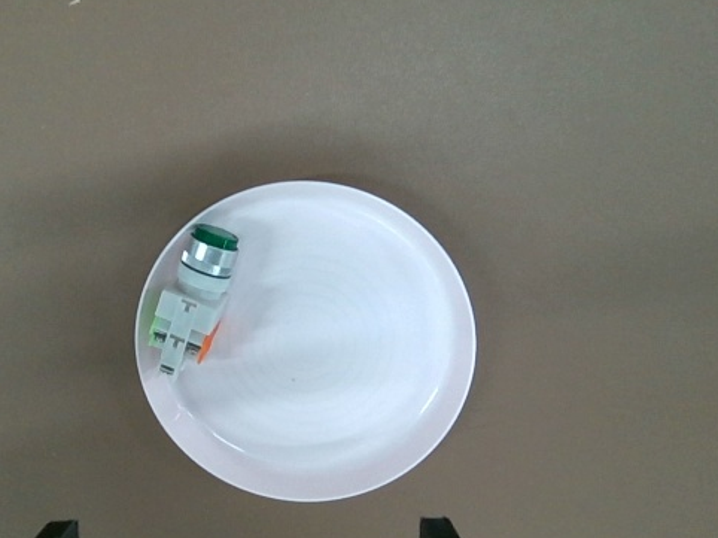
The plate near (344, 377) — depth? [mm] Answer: 332
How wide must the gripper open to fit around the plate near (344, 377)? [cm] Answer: 18.4
